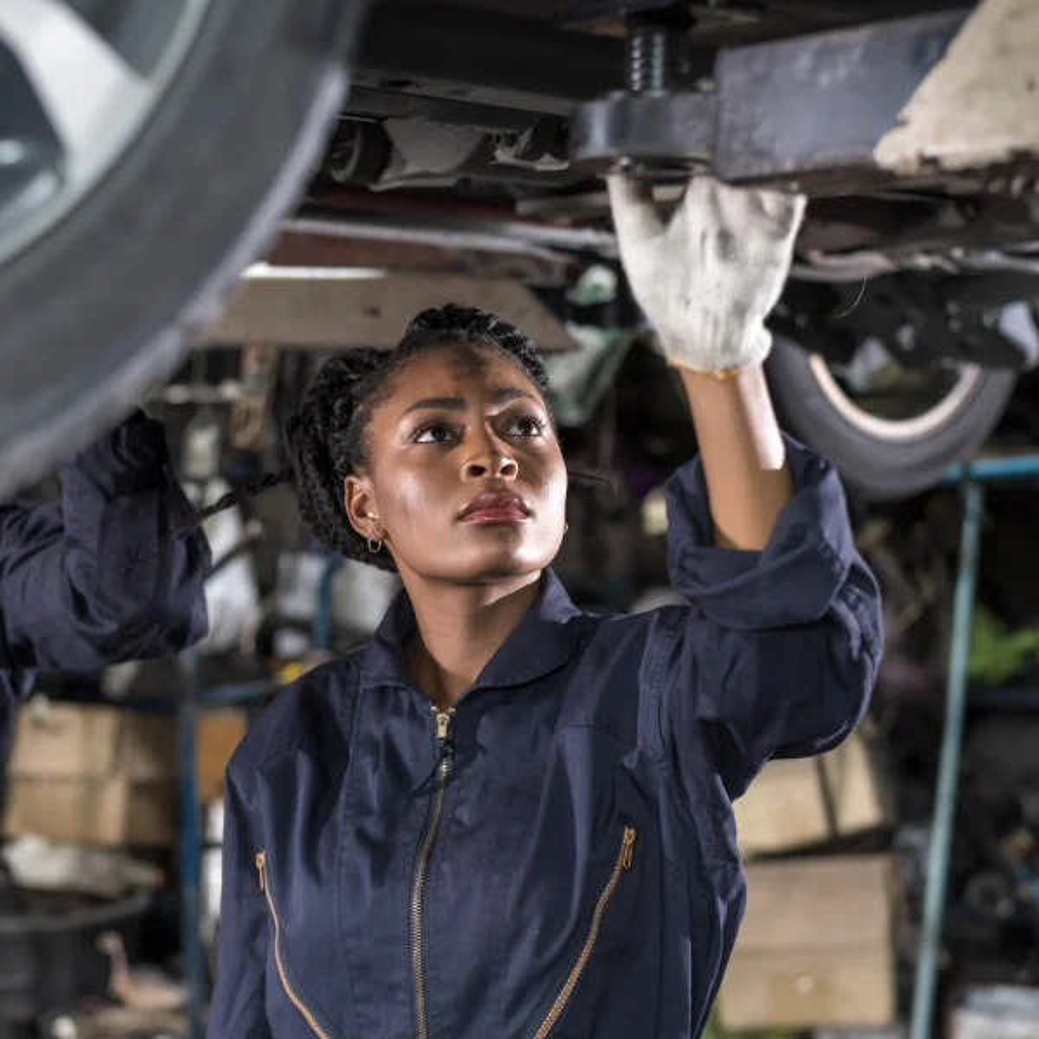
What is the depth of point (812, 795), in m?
3.58
